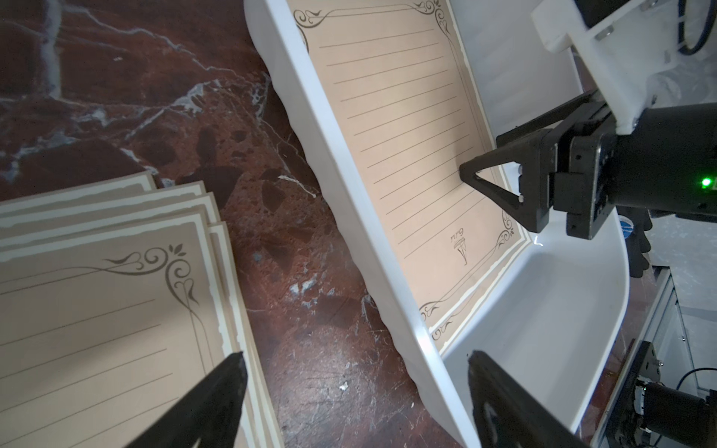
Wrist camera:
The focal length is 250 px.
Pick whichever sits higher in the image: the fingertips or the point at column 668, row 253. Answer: the point at column 668, row 253
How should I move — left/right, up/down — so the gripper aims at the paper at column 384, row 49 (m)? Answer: right by 0.023 m and up by 0.114 m
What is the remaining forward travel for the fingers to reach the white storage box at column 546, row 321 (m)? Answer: 0.110 m
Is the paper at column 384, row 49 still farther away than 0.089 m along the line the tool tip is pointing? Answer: yep
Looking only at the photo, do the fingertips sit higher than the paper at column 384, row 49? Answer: nope
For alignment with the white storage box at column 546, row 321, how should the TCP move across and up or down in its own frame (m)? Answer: right by 0.180 m and down by 0.097 m
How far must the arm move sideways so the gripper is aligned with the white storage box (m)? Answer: right by 0.180 m
